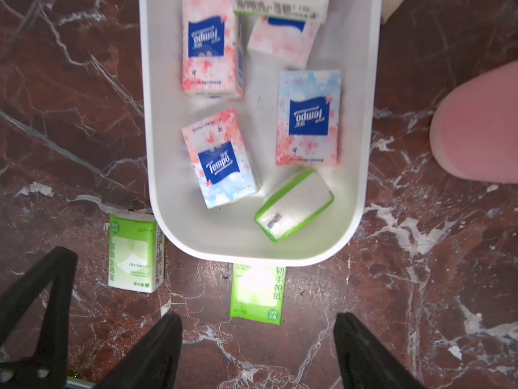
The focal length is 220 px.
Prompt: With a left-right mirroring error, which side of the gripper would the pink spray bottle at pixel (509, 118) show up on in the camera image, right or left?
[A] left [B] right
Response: [A] left

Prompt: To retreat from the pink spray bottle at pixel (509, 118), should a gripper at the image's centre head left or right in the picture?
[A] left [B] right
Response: [A] left

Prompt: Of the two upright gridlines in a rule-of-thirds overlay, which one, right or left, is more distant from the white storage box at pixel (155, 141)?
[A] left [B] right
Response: [B] right

